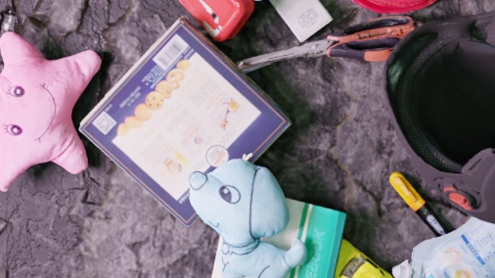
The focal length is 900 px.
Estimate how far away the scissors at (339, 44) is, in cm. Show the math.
Edge pixels: (244, 72), (413, 19)
True size across the view: about 20.5 cm
Size in pixels = sqrt((413 - 244)^2 + (72 - 19)^2) = 177 px
Distance from the camera = focal length * true size / size in pixels = 900 * 20.5 / 177 = 104.2 cm
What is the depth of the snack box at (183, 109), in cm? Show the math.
Edge pixels: (233, 62), (127, 173)
True size across the view: about 18.4 cm
Size in pixels = sqrt((233 - 127)^2 + (173 - 62)^2) = 153 px
Distance from the camera = focal length * true size / size in pixels = 900 * 18.4 / 153 = 108.2 cm
